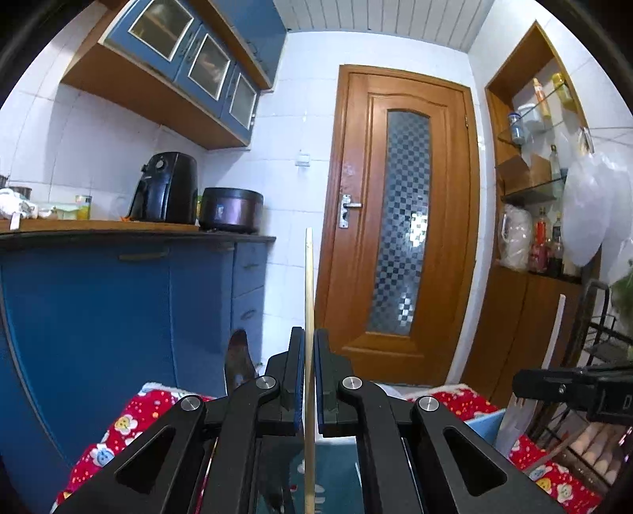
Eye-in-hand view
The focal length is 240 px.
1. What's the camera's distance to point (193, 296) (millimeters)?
approx. 699 mm
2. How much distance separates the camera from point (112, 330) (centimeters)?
approx. 38.5 cm
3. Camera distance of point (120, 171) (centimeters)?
approx. 73.8 cm
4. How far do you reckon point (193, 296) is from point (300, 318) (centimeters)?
approx. 75.9 cm
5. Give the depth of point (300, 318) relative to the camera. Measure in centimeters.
approx. 136.7 cm
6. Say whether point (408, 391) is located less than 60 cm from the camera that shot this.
no
